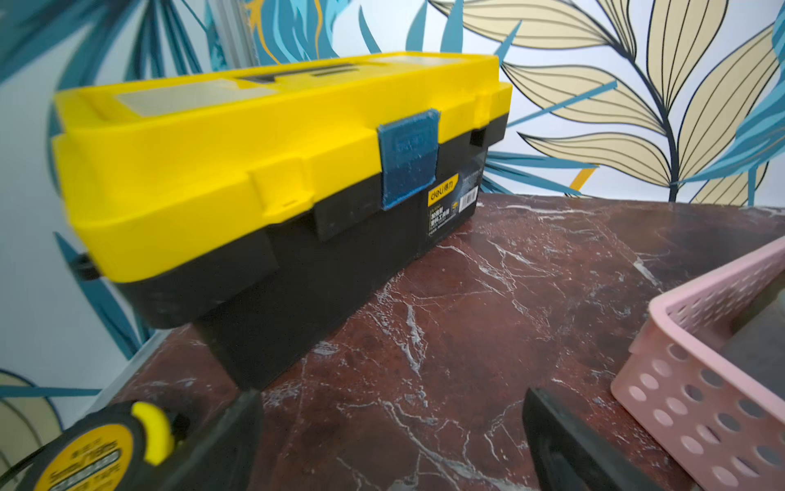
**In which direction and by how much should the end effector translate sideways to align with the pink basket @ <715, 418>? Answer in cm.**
right 17.2

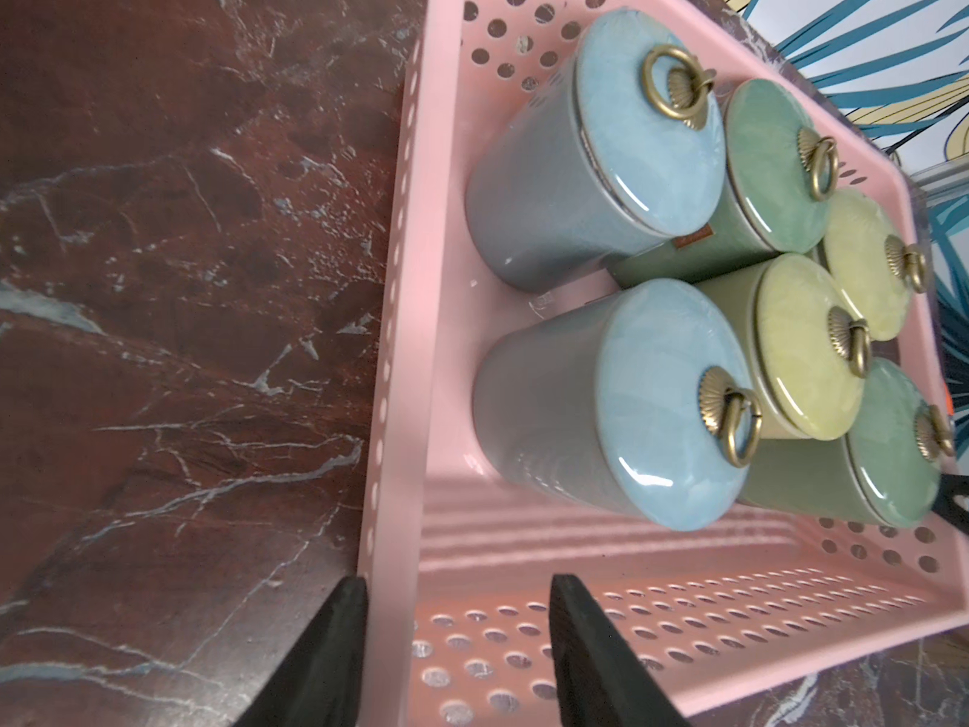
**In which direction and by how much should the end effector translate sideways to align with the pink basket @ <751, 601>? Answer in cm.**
right 14.9

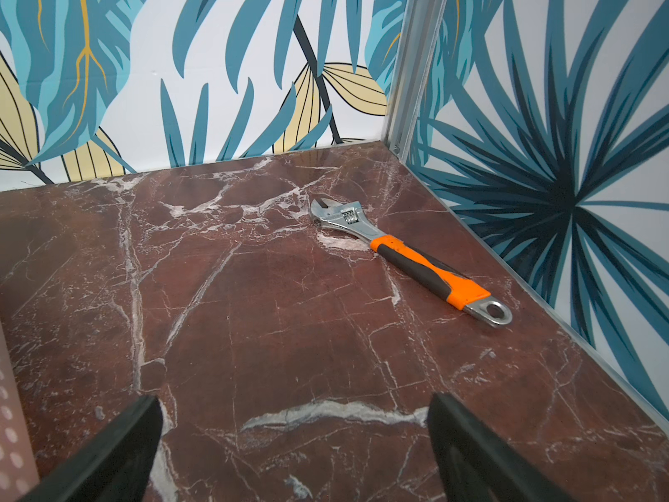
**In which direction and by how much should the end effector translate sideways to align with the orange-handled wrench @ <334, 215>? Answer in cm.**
right 4.2

